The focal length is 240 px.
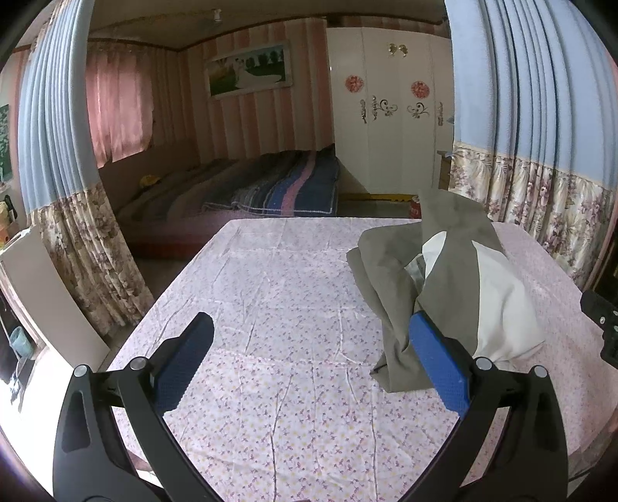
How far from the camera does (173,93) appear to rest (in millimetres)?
2576

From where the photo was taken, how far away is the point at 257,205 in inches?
60.15

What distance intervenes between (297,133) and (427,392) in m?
3.385

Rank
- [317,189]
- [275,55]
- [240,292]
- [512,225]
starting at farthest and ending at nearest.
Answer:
[275,55]
[317,189]
[512,225]
[240,292]

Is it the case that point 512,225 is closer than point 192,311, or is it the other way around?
point 192,311

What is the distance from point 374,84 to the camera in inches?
83.56

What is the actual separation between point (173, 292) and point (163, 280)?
1.471 meters

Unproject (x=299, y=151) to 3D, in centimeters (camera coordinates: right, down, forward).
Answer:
(-13.9, -128.8, 306.0)

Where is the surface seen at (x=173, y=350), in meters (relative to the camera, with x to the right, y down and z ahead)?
(-0.051, 0.039, 0.073)

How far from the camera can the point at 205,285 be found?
474 mm

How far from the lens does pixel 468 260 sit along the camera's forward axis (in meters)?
0.292

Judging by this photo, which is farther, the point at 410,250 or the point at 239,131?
the point at 239,131

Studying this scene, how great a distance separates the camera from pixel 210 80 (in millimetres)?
2722

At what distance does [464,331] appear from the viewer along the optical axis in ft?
0.762

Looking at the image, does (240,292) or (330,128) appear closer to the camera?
(240,292)

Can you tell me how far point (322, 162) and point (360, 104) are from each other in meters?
0.817

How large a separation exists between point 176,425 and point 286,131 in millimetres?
3438

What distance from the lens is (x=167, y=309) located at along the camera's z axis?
16.11 inches

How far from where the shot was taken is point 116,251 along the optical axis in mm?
1007

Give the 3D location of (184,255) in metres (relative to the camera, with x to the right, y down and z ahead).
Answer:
(-1.054, 0.069, 1.818)

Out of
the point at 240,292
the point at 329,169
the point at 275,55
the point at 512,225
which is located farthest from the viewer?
the point at 275,55

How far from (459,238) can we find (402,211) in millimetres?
2341

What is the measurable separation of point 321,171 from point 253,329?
73.24 inches
